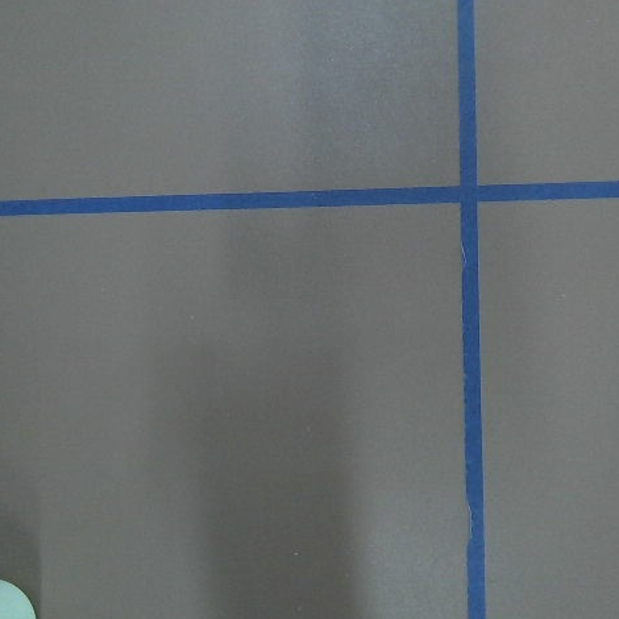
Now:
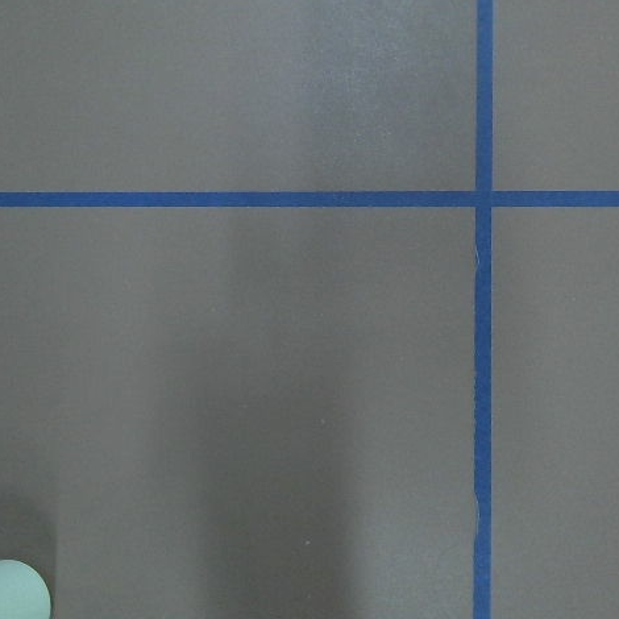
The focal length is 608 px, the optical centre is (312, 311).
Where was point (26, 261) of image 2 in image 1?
[0, 271]
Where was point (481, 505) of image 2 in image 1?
[473, 510]
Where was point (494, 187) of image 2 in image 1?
[479, 182]
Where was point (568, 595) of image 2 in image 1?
[564, 600]
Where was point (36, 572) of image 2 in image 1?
[19, 590]
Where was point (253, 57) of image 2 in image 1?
[227, 53]
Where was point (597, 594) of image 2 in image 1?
[594, 598]
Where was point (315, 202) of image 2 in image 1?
[295, 202]
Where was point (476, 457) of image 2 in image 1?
[467, 461]
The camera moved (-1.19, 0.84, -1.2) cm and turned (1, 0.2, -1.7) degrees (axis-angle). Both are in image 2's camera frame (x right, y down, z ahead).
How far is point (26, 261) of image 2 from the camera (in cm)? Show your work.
Match in image 1: (0, 271)
Lens distortion: small
Without the rotation = (0, 271) rotated by (-1, -0.2, 1.7) degrees = (-1, 272)
Parallax in x = -1 - 26 = -27 px
Pixels from centre = -1 - 312 = -313 px
Depth = (focal length * move right - pixels from centre * move ahead) / parallax = (608 * (-1.19) - (-313) * (-1.2)) / (-27) = (-723.52 - 375.6) / (-27) = -1099.12 / (-27) = 40.7 cm
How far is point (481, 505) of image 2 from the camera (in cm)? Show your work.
Match in image 1: (473, 510)
Lens distortion: small
Without the rotation = (473, 510) rotated by (-1, -0.2, 1.7) degrees = (466, 526)
Parallax in y = 526 - 505 = 21 px
Pixels from centre = 526 - 311 = 215 px
Depth = (focal length * move down - pixels from centre * move ahead) / parallax = (608 * 0.84 - 215 * (-1.2)) / 21 = (510.72 - (-258)) / 21 = 768.72 / 21 = 36.6 cm
